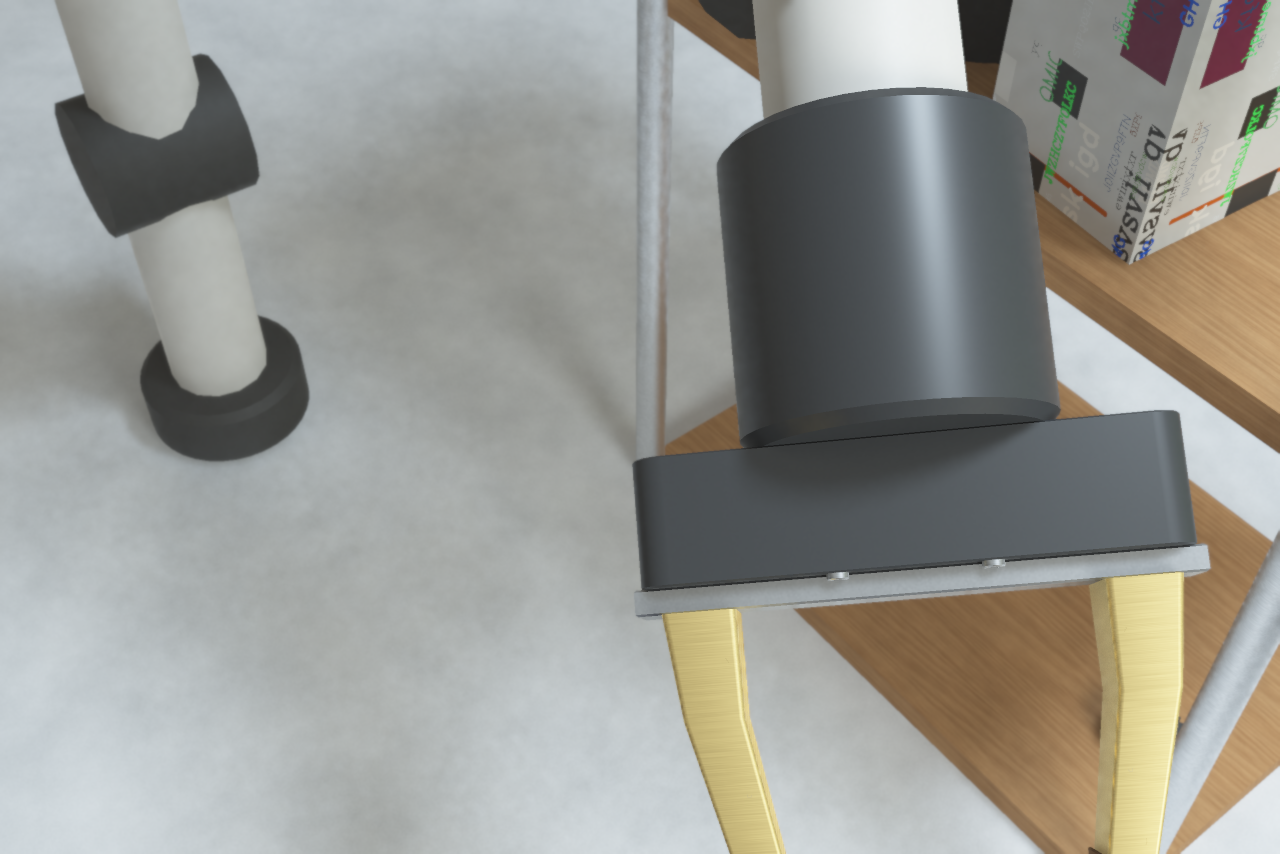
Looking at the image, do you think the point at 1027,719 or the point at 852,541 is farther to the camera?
the point at 1027,719

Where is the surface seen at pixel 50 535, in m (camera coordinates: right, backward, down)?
(-0.295, -0.779, 0.054)

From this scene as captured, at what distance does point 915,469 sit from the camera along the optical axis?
343 millimetres

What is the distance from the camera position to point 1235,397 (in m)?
0.454

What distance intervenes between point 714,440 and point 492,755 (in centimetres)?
20.6

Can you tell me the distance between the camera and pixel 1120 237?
482 mm

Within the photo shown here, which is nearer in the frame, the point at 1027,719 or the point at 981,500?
the point at 981,500

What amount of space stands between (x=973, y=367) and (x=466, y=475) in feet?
1.666

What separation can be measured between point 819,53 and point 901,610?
1.397 ft

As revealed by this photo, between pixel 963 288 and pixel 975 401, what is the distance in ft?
0.079

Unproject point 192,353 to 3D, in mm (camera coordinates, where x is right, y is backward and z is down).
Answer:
(-222, -773, -36)

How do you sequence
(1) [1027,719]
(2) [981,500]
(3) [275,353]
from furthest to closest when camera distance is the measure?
(3) [275,353], (1) [1027,719], (2) [981,500]

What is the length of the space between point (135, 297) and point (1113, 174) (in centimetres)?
60.5

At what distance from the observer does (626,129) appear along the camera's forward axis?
1.001 metres

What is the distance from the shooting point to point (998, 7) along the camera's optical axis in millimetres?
539

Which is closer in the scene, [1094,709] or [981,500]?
[981,500]

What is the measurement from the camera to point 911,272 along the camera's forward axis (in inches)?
12.88

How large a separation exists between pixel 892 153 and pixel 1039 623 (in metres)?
0.445

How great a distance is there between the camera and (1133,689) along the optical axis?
332 mm

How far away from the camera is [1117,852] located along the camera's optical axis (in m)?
0.329

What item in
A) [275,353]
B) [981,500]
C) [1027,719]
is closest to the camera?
[981,500]

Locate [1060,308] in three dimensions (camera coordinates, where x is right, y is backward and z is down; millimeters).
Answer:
(240, -891, -68)

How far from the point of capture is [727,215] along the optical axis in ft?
1.176
